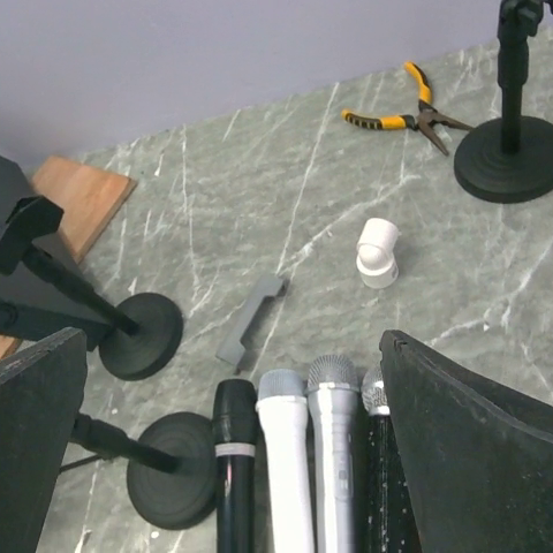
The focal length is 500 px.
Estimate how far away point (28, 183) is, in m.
0.810
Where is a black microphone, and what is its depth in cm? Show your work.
Position in the image: (235, 398)
Edge pixels: (217, 466), (254, 466)
Size in the image = 254 - 217 = 37 px
Real size ≈ 3.3 cm
Distance from the camera = focal length · real size / size in the image = 500 · 3.3 / 37 = 44.6 cm
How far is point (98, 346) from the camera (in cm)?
60.3
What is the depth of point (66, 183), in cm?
80.3
